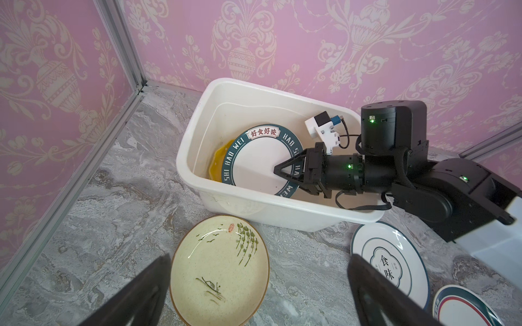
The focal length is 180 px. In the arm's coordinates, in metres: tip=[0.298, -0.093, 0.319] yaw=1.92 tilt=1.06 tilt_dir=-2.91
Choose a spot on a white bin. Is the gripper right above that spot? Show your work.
White bin: at (236, 104)
Where the gripper would land: (224, 282)
Error right in the image ≈ -0.010 m, after correcting for the viewing angle (in raw pixels, the point is right of the landing spot)
Error up in the image ≈ 0.308 m
Image right, in the arm's axes = (cos(yaw), sin(yaw)) = (cos(1.92), sin(1.92)) = (-0.342, 0.940)
Image up, in the arm's axes = (-sin(yaw), cos(yaw)) = (-0.940, -0.342)
Move = error right × image right + error up × image up = -0.010 × (-0.342, 0.940) + 0.308 × (-0.940, -0.342) = (-0.286, -0.115) m
Goal = tip + move = (0.298, -0.093) + (-0.286, -0.115) = (0.012, -0.208) m
Distance to move = √((-0.286)² + (-0.115)²) = 0.308 m
Lined up (within 0.02 m)? 0.308 ≥ 0.02, so no
